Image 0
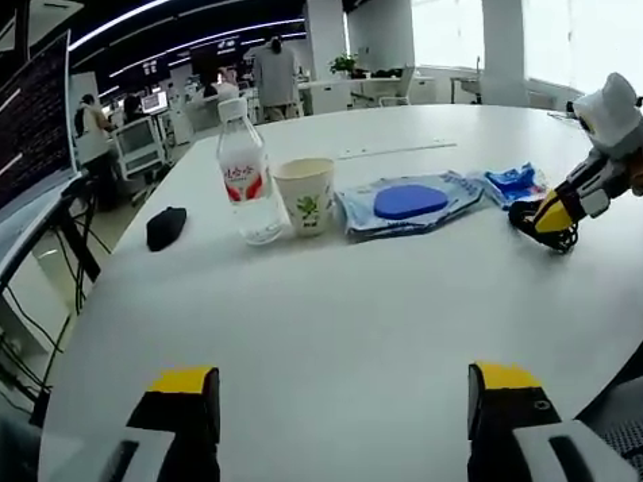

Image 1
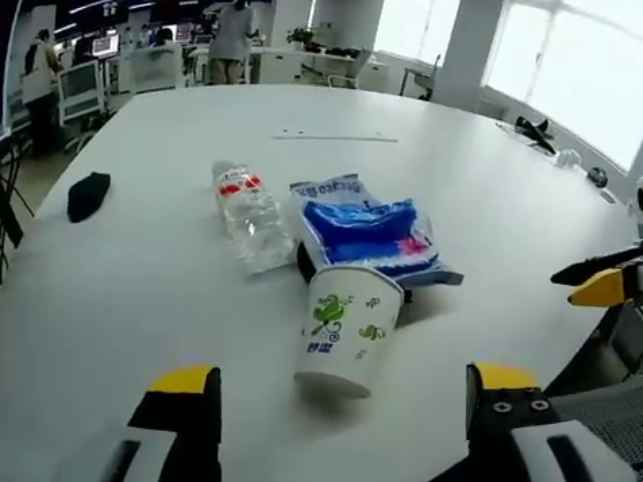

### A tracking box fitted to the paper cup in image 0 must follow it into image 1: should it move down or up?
down

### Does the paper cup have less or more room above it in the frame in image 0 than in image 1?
less

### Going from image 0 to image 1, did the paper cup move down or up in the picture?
down

